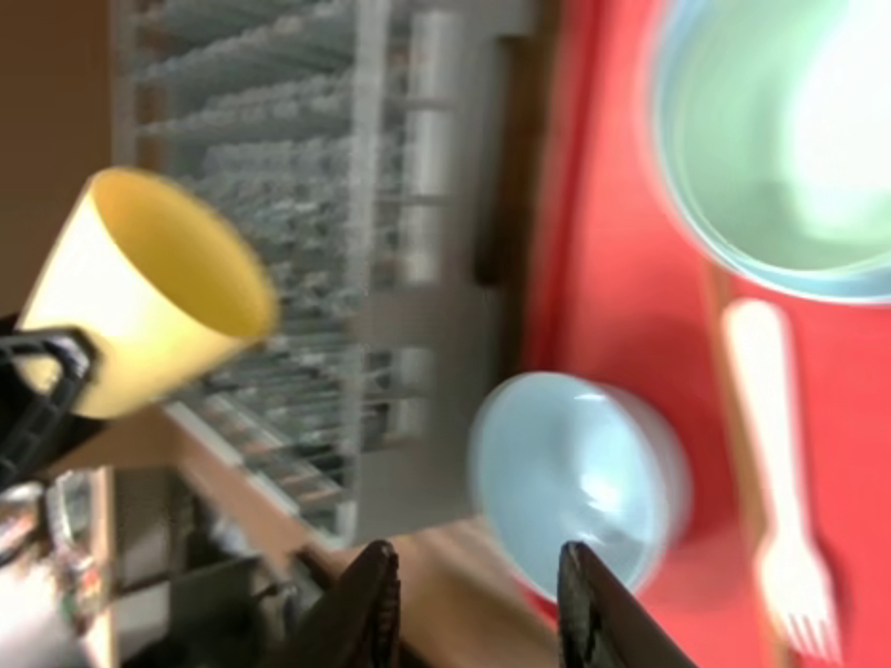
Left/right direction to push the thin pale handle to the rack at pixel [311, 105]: left.
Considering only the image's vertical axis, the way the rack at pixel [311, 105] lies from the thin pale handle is up.
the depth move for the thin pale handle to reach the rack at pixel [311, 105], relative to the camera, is farther
